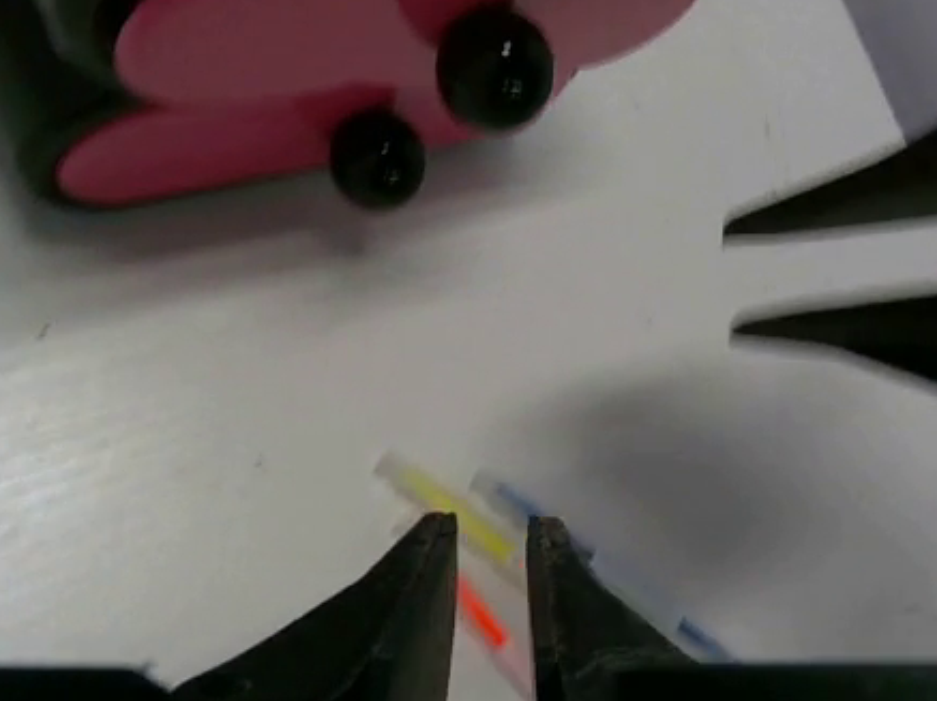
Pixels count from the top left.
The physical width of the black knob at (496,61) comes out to 0.030 m.
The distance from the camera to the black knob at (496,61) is 0.204 m.
